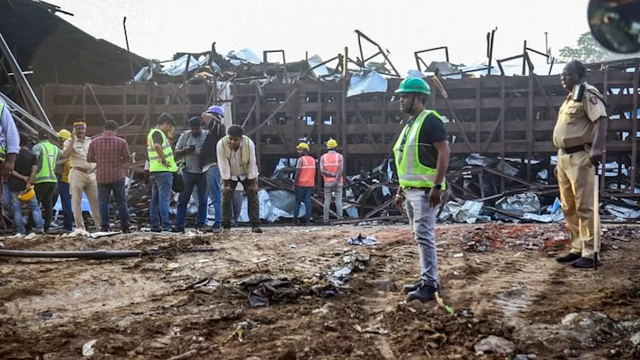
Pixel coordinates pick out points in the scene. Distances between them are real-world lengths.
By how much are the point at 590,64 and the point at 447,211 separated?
4.88 meters

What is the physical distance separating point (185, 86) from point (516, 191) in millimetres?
8149

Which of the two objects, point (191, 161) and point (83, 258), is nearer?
point (83, 258)

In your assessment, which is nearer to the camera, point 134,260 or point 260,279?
point 260,279

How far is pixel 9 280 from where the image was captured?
4.73 meters

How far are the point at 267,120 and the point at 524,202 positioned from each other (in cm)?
609

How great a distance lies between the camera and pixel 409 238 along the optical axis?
7031 millimetres

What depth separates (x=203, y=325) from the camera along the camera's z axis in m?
3.56

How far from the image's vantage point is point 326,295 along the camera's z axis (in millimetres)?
4246

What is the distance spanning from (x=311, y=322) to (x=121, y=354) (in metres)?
1.17

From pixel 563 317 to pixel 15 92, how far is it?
1368 centimetres

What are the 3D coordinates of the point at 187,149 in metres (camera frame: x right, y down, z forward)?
(-1.98, -0.45, 8.24)

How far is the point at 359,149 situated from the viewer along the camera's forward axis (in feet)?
43.1

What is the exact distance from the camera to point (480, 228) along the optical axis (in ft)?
25.0

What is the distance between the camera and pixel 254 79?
1398 cm

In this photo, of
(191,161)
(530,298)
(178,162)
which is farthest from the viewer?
(178,162)

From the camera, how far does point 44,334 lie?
3.39 meters

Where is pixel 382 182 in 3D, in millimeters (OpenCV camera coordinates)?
(1439, 63, 12656)

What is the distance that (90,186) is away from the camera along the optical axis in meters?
8.20

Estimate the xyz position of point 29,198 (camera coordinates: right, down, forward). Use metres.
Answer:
(-4.64, 0.29, 8.82)

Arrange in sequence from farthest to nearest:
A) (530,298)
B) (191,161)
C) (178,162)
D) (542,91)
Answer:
(542,91) > (178,162) > (191,161) > (530,298)

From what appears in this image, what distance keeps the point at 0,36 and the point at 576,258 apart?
13122 millimetres

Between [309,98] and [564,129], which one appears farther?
[309,98]
